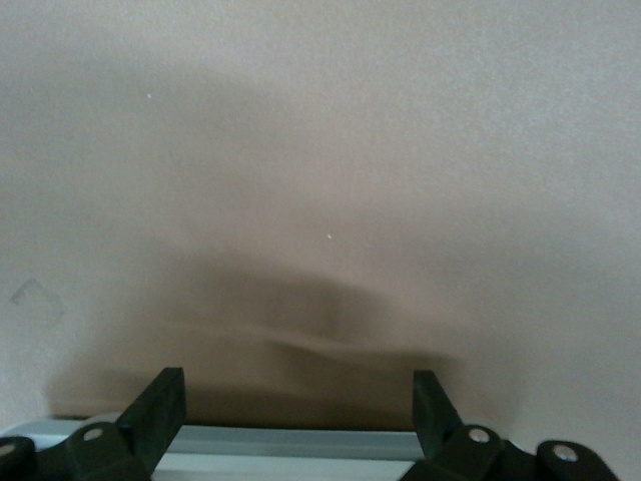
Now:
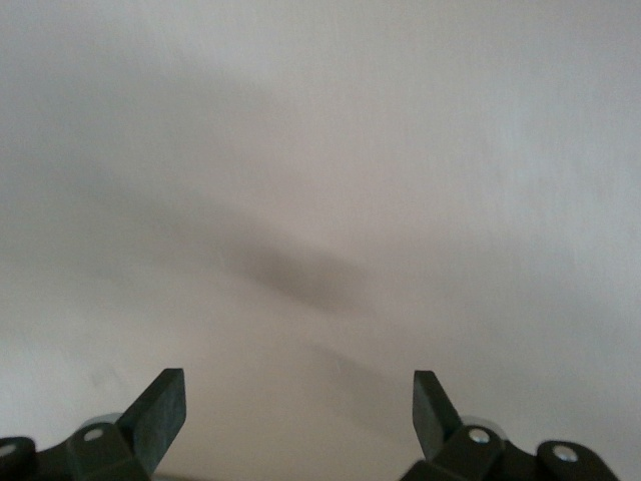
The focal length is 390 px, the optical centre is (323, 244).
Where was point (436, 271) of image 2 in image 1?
[446, 60]
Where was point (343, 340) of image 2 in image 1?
[327, 186]
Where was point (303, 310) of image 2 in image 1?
[268, 147]
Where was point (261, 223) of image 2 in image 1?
[191, 16]
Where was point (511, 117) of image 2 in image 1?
out of view
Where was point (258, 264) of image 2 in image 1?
[196, 82]
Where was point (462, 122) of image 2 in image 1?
out of view
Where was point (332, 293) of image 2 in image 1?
[304, 115]
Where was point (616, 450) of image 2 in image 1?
out of view
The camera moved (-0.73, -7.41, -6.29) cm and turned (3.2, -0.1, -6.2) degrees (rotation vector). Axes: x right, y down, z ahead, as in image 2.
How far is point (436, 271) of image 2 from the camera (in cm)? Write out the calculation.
Same point in image 1: (446, 60)
Lens distortion: small
Corrected for the turn = (446, 60) rotated by (-3.2, 0.1, 6.2) degrees = (461, 100)
Disparity in y = 100 - 271 = -171 px
Pixels from centre = 100 - 244 = -144 px
Depth = (focal length * move down - pixels from centre * move ahead) / disparity = (390 * (-7.41) - (-144) * (-6.29)) / (-171) = (-2889.9 - 905.76) / (-171) = -3795.66 / (-171) = 22.2 cm
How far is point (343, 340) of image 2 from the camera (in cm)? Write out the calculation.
Same point in image 1: (327, 186)
Lens distortion: small
Corrected for the turn = (327, 186) rotated by (-3.2, 0.1, 6.2) degrees = (333, 209)
Disparity in y = 209 - 340 = -131 px
Pixels from centre = 209 - 244 = -35 px
Depth = (focal length * move down - pixels from centre * move ahead) / disparity = (390 * (-7.41) - (-35) * (-6.29)) / (-131) = (-2889.9 - 220.15) / (-131) = -3110.05 / (-131) = 23.7 cm
